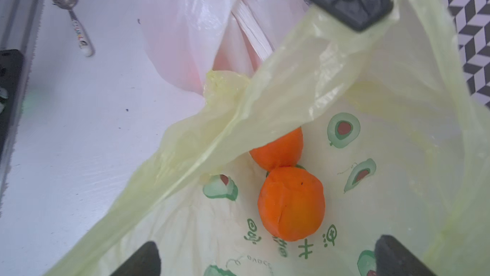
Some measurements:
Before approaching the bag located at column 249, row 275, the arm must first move 0 cm left and 16 cm down.
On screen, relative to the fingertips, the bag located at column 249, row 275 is lower.
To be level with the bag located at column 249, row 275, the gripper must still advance 9 cm.
